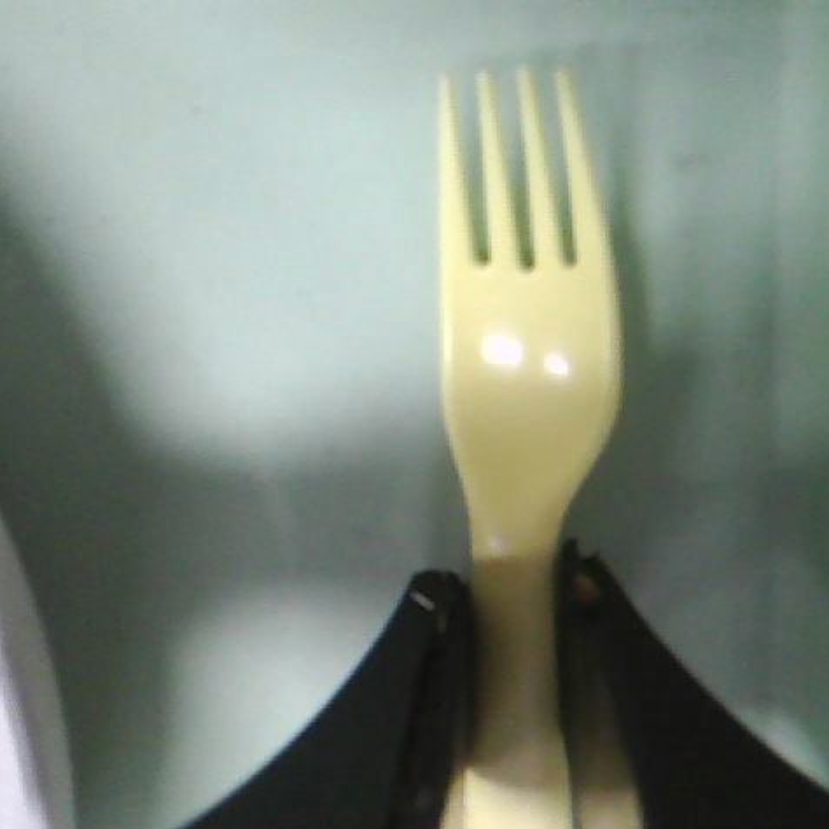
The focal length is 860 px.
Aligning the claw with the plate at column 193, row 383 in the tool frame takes 4.6 centimeters to the left and 3.0 centimeters up.
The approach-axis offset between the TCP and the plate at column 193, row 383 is 1.6 centimeters.
